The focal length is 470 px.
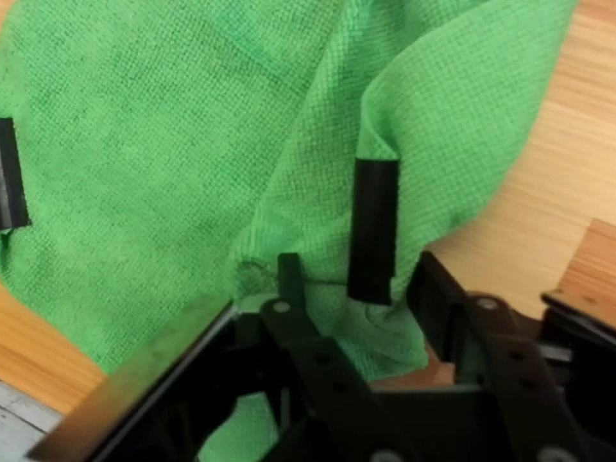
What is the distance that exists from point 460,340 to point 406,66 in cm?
7.8

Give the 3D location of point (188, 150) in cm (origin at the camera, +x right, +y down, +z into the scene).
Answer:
(-4.9, -3.3, 18.9)

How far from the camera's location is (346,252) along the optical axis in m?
0.167

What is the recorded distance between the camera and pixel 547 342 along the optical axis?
0.399 feet

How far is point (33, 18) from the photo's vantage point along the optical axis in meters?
0.191

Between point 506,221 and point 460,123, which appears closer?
point 460,123

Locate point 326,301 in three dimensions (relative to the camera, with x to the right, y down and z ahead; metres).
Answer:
(0.006, 0.026, 0.171)

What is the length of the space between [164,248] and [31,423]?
9.9 centimetres

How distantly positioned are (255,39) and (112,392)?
138 mm

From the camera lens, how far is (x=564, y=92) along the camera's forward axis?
0.550ft

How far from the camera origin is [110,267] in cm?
19.8

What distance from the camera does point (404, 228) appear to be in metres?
0.150

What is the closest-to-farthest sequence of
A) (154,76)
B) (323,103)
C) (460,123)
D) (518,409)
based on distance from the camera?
(518,409)
(460,123)
(323,103)
(154,76)

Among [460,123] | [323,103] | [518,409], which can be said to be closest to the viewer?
[518,409]

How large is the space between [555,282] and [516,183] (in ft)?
0.124

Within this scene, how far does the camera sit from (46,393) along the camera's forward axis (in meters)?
0.215

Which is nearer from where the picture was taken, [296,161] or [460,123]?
[460,123]

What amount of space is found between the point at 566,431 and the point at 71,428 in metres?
0.081

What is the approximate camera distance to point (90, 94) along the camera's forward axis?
0.629 ft

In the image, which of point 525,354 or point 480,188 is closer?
point 525,354

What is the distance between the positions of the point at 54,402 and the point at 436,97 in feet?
0.691

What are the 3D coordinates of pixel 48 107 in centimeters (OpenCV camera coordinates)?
(-11.1, -5.3, 19.5)

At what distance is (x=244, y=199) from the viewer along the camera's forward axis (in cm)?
18.7
